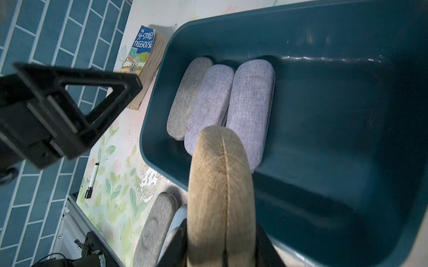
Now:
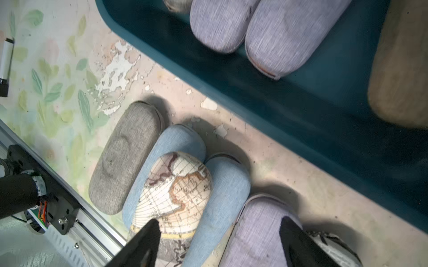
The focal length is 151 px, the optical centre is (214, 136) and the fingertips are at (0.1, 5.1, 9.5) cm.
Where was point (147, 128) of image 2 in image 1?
[167, 211]
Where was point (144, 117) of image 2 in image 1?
[165, 203]
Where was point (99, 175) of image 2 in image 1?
[140, 248]
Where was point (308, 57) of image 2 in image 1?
[261, 157]
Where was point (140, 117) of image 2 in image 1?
[163, 203]
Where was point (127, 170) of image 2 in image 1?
[156, 242]
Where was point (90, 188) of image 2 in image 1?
[134, 260]
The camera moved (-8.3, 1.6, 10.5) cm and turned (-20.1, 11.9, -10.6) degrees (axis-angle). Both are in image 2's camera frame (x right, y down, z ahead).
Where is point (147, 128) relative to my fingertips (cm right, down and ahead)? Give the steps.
Same point in image 1: (167, 211)
Lens distortion: small
Without the rotation = (167, 211) rotated by (20.1, -11.9, 10.6) degrees = (128, 144)
Parallax in x = 128 - 147 = -19 px
Pixels from centre = 128 - 214 = -86 px
Depth = (focal length * move right - pixels from centre * move ahead) / parallax = (151 * (-8.3) - (-86) * 10.5) / (-19) = (-1253.3 - (-903)) / (-19) = -350.3 / (-19) = 18.4 cm
Right of the camera = (x - centre x) * depth / focal length = (147 - 214) * 18.4 / 151 = -8.2 cm
Down from the camera = (y - centre y) * depth / focal length = (128 - 136) * 18.4 / 151 = -1.0 cm
From the fingertips = (right, down, depth) - fingertips = (-8.2, -1.0, 18.4) - (0.1, 5.1, 9.5) = (-8.3, -6.1, 8.9) cm
Between the fingers? no
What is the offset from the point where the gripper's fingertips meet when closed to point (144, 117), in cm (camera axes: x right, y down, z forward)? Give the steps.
Same point in image 1: (165, 203)
Lens distortion: small, but non-square pixels can throw off triangulation
Depth by eye ~ 18.2 cm
Right of the camera ~ -8.5 cm
Down from the camera ~ -2.1 cm
From the fingertips = (right, down, depth) - fingertips = (-8.5, -2.1, 18.2) - (0.1, 5.1, 9.5) = (-8.6, -7.2, 8.7) cm
Between the fingers? no
